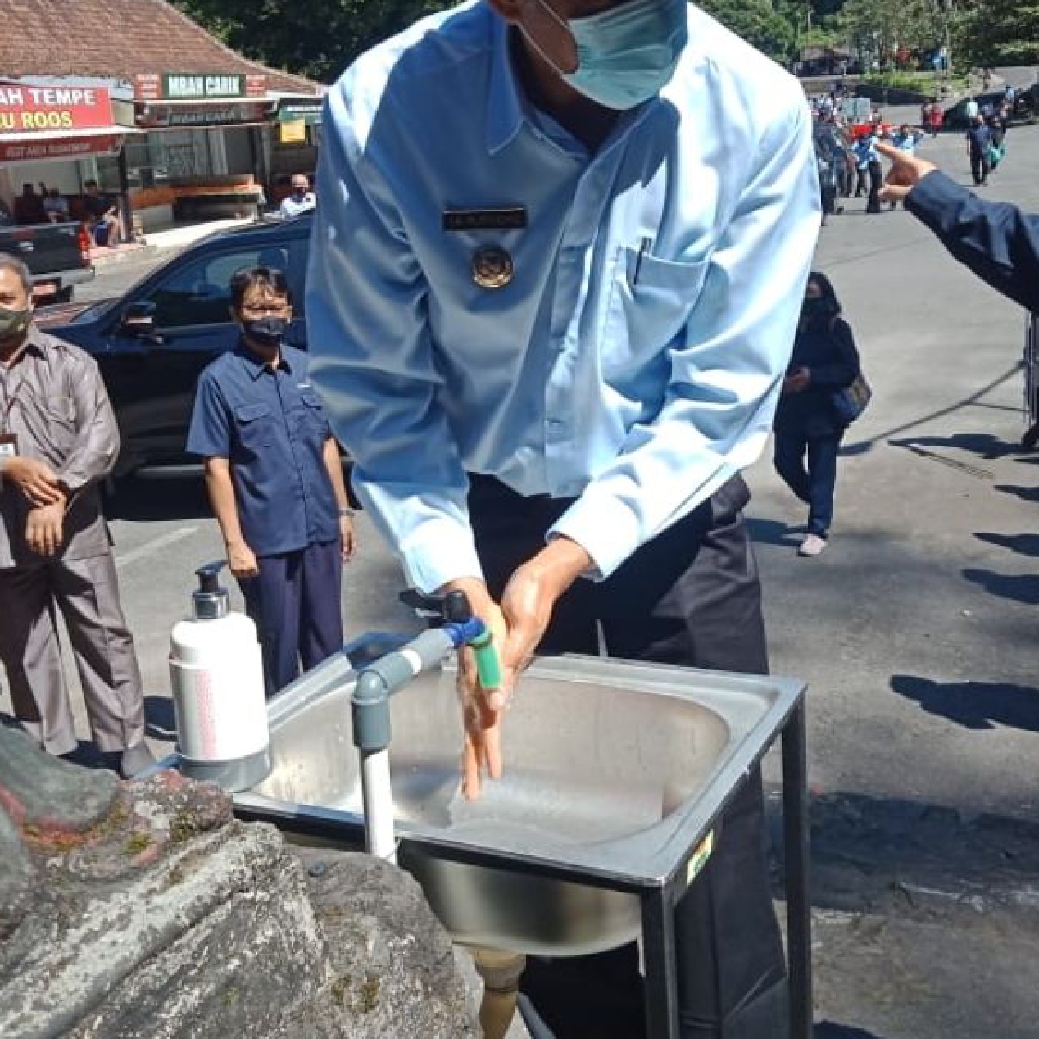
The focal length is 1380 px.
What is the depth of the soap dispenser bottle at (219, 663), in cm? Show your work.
Opposite edges: (206, 564), (228, 792)
Actual size ≈ 31.8 cm
Size in pixels = sqrt((228 - 206)^2 + (792 - 564)^2) = 229 px
Depth = focal length * actual size / size in pixels = 1380 * 31.8 / 229 = 191.6 cm
